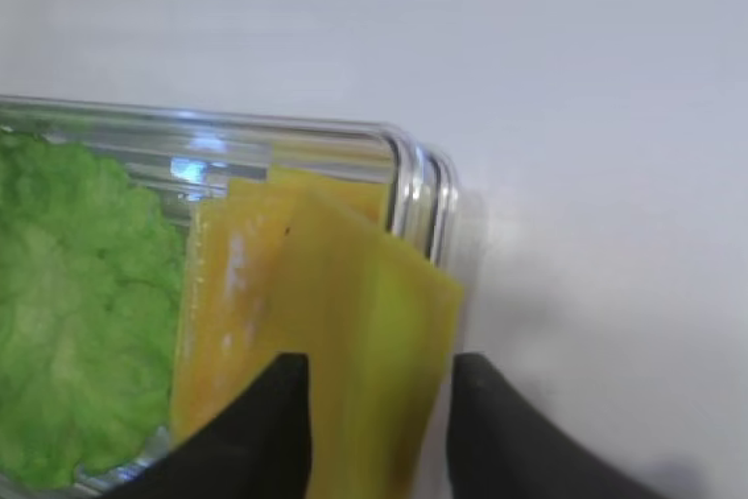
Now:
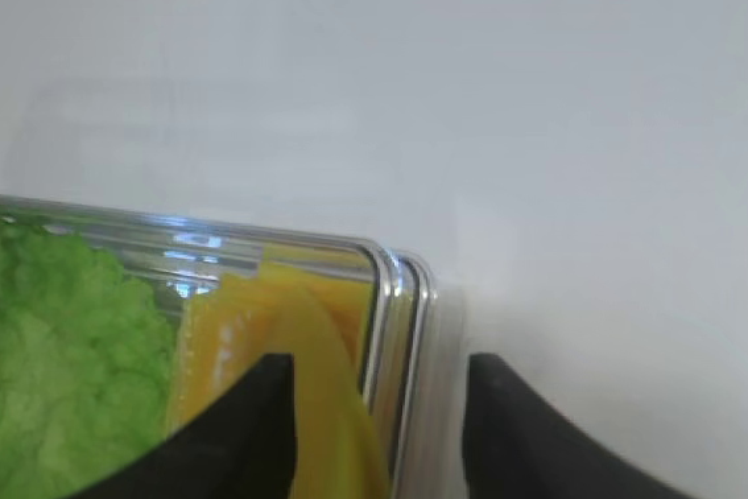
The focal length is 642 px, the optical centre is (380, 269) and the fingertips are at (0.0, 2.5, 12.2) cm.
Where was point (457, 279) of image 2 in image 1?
[475, 184]
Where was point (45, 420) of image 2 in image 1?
[55, 333]
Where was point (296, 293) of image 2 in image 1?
[308, 199]
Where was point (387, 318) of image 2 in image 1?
[407, 213]
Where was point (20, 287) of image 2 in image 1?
[22, 198]
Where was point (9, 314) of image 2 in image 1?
[13, 226]
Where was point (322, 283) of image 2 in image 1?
[336, 188]
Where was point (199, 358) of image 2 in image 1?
[210, 266]
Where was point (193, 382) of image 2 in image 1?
[204, 290]
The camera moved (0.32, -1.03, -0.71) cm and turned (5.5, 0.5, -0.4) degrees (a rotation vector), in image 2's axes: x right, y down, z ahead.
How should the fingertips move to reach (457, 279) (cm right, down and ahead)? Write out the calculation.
Match in image 1: (475, 184)
Lens distortion: small
Without the rotation = (475, 184) rotated by (-5.5, -0.5, 0.4) degrees = (469, 247)
Disparity in y = 247 - 279 = -32 px
Pixels from centre = 247 - 269 = -22 px
Depth = (focal length * move down - pixels from centre * move ahead) / disparity = (642 * (-1.03) - (-22) * (-0.71)) / (-32) = (-661.26 - 15.62) / (-32) = -676.88 / (-32) = 21.2 cm
Right of the camera = (x - centre x) * depth / focal length = (457 - 380) * 21.2 / 642 = 2.5 cm
Down from the camera = (y - centre y) * depth / focal length = (279 - 269) * 21.2 / 642 = 0.3 cm
Offset = (right, down, depth) - fingertips = (2.5, 0.3, 21.2) - (0.0, 2.5, 12.2) = (2.5, -2.2, 9.0) cm
Between the fingers? no
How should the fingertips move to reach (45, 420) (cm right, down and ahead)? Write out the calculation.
Match in image 1: (55, 333)
Lens distortion: small
Without the rotation = (55, 333) rotated by (-5.5, -0.5, 0.4) degrees = (43, 394)
Disparity in y = 394 - 420 = -26 px
Pixels from centre = 394 - 269 = 125 px
Depth = (focal length * move down - pixels from centre * move ahead) / disparity = (642 * (-1.03) - 125 * (-0.71)) / (-26) = (-661.26 - (-88.75)) / (-26) = -572.51 / (-26) = 22.0 cm
Right of the camera = (x - centre x) * depth / focal length = (45 - 380) * 22.0 / 642 = -11.5 cm
Down from the camera = (y - centre y) * depth / focal length = (420 - 269) * 22.0 / 642 = 5.2 cm
Offset = (right, down, depth) - fingertips = (-11.5, 5.2, 22.0) - (0.0, 2.5, 12.2) = (-11.5, 2.7, 9.8) cm
Between the fingers? no
